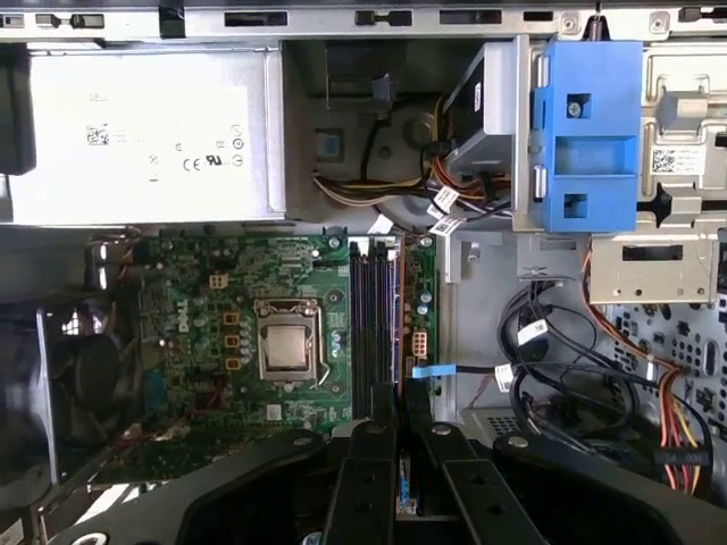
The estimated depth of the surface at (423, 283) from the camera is 36 centimetres.
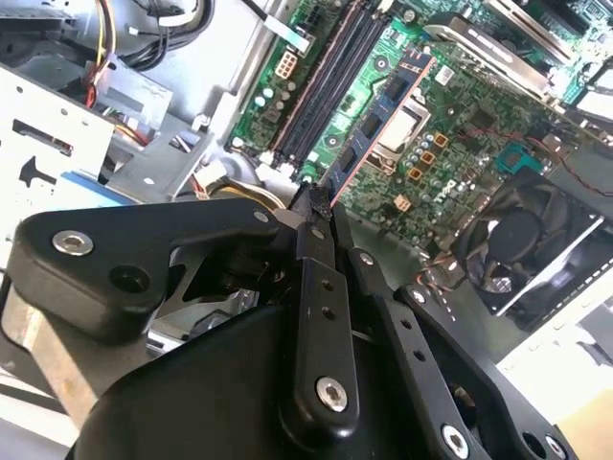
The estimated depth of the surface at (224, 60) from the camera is 32 centimetres.
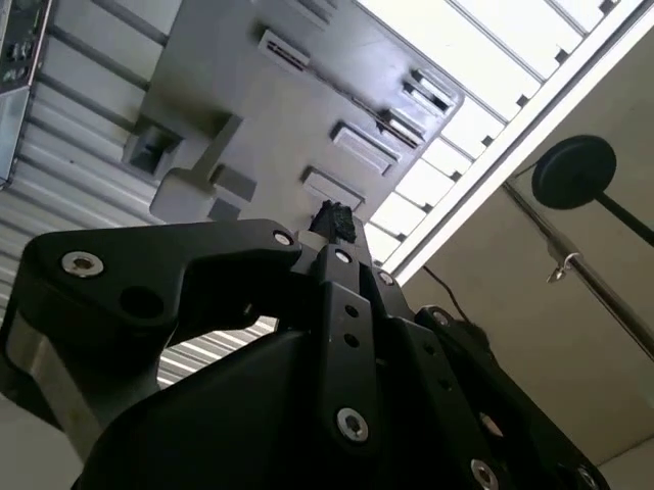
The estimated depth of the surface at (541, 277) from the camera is 143 centimetres.
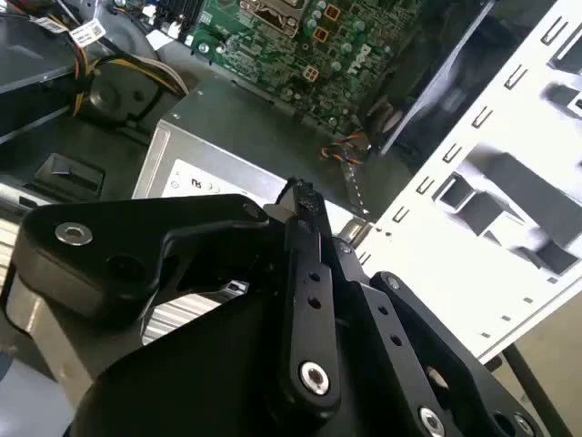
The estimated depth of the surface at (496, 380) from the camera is 9 centimetres.
